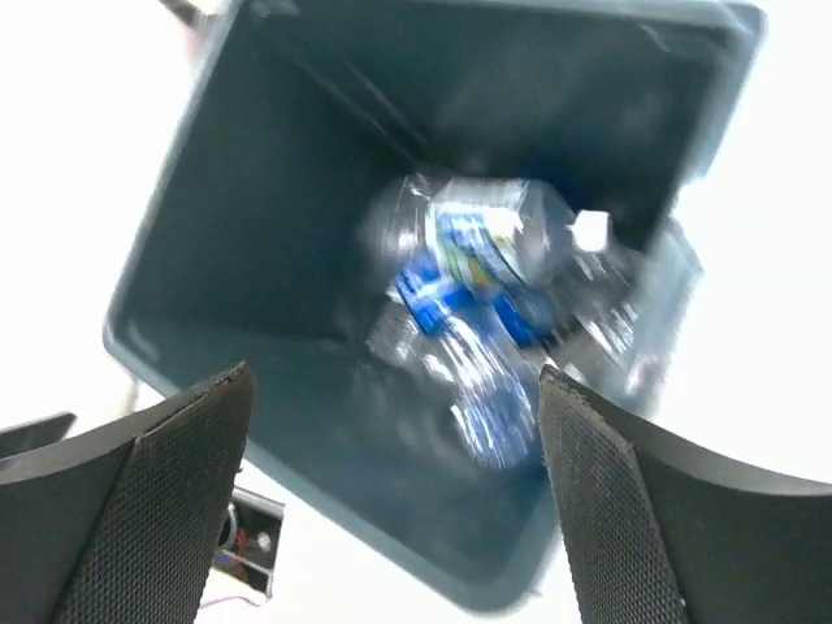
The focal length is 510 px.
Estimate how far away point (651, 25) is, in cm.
22.3
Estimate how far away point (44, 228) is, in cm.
75.2
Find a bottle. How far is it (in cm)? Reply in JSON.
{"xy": [521, 241], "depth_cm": 44.1}
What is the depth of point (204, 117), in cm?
34.8
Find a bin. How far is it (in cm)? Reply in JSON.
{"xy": [325, 98], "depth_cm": 41.7}
